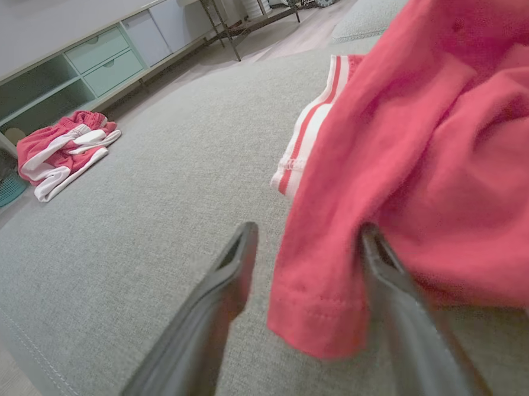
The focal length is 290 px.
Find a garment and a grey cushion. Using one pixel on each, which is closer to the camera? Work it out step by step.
Garment: at (63, 148), depth ≈ 37.5 cm
Grey cushion: at (97, 259), depth ≈ 23.1 cm
Depths: 23.1 < 37.5
Closer: grey cushion
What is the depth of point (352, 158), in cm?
12.0
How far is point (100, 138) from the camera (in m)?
0.393
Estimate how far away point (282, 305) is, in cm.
11.2
